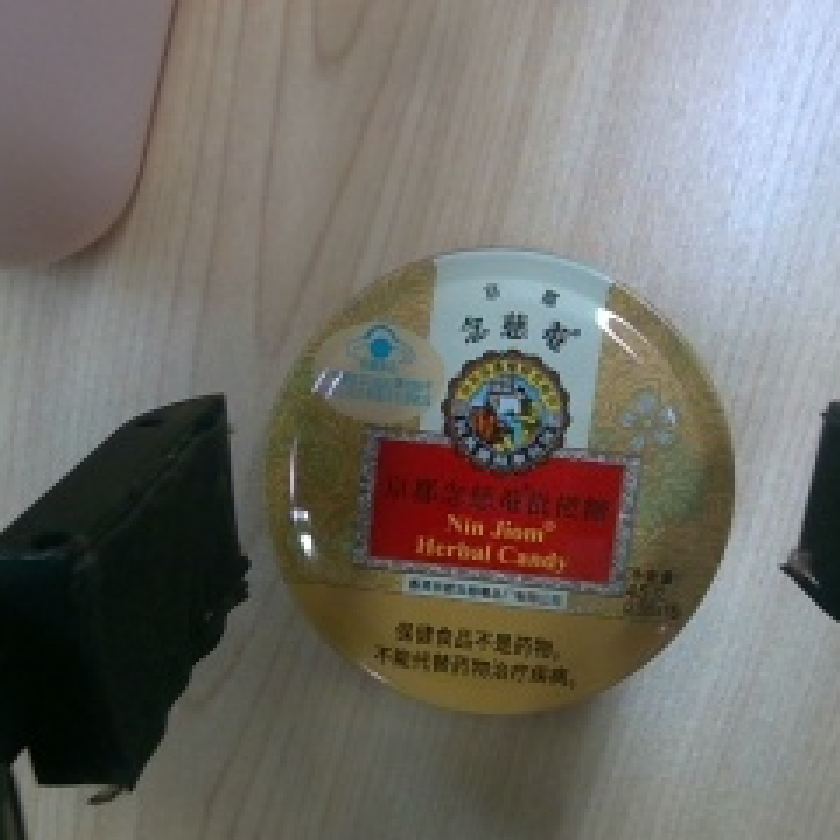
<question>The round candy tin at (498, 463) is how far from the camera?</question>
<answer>Around 11.2 centimeters</answer>
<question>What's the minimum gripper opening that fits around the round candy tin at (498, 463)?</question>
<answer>Around 6.8 centimeters</answer>
